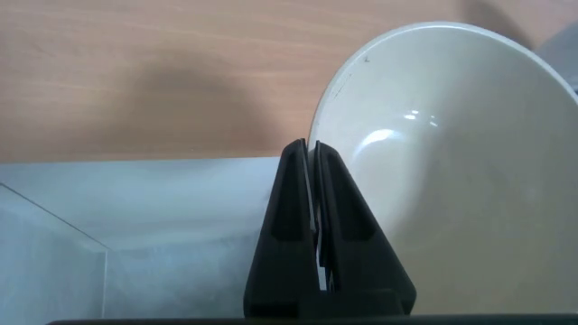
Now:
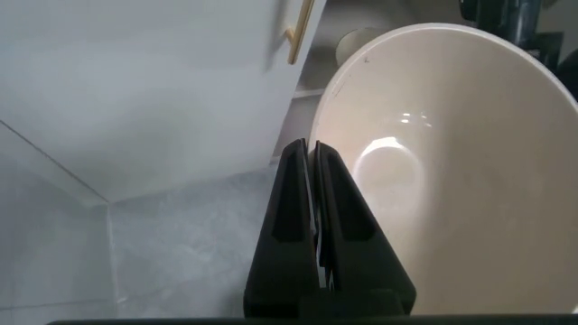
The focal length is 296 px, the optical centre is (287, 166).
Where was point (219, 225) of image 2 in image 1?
[203, 276]
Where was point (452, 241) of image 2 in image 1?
out of view
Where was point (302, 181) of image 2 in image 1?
on the gripper
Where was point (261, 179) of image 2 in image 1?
[245, 237]
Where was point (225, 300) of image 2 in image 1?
out of view
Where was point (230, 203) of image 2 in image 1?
[215, 257]
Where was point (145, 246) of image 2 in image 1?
[134, 289]
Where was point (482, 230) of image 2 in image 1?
out of view
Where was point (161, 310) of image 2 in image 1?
out of view
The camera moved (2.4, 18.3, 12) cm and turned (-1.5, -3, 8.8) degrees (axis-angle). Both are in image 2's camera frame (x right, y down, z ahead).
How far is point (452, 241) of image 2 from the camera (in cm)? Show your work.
Match in image 1: out of view, so can't triangulate
Depth: about 17.1 cm
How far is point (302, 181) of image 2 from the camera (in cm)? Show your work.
Match in image 1: it moves with the camera, so can't triangulate
Depth: about 9.5 cm
